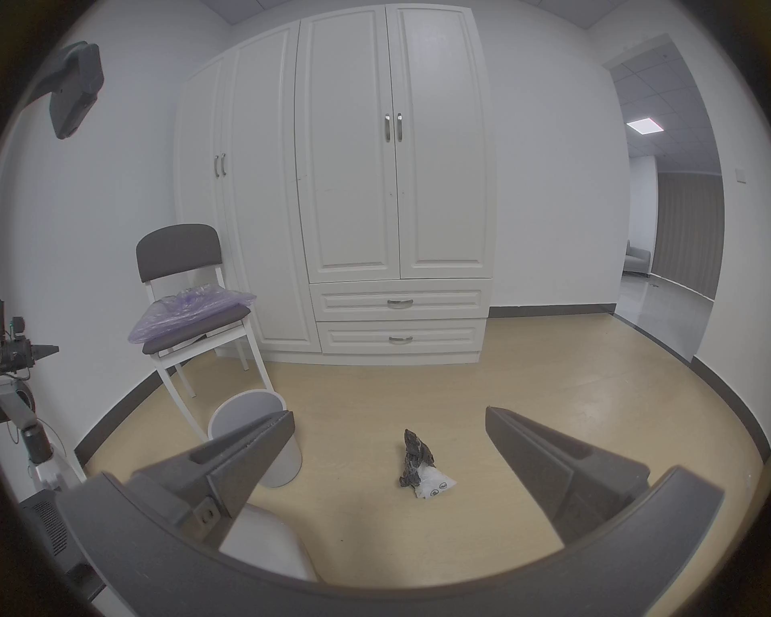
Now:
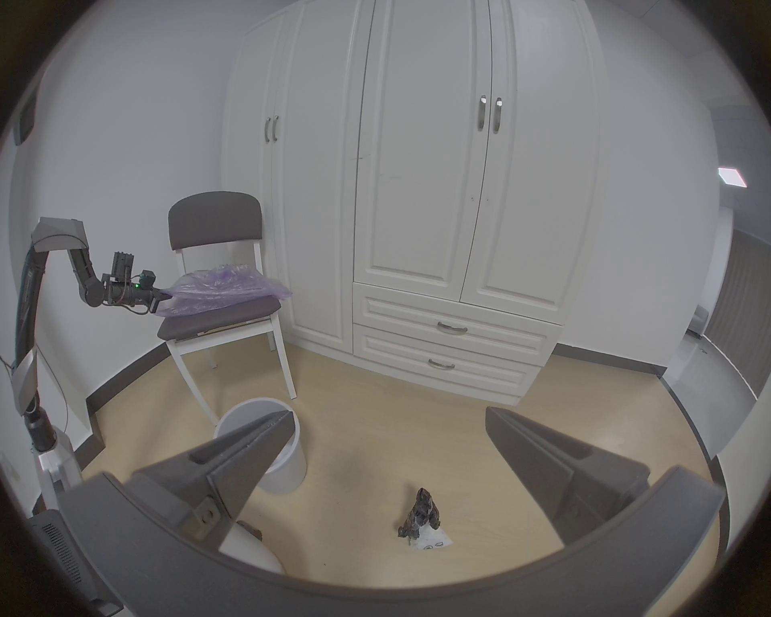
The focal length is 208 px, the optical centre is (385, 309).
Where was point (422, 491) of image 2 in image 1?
[407, 432]
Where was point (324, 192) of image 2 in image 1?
[272, 212]
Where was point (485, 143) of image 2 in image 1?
[393, 150]
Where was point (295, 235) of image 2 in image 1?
[251, 254]
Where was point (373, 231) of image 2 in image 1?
[318, 236]
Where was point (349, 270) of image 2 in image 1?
[304, 274]
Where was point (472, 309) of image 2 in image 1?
[412, 283]
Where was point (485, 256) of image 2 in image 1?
[411, 237]
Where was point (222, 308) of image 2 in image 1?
[198, 319]
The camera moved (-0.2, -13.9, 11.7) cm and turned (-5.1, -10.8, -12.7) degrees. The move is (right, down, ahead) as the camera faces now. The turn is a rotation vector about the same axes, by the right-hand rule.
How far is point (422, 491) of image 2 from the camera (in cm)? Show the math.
Same point in image 1: (407, 432)
Lens distortion: too large to triangulate
Estimated depth ≈ 39.7 cm
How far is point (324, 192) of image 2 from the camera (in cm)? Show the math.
Same point in image 1: (272, 212)
Lens distortion: too large to triangulate
Estimated depth ≈ 67.5 cm
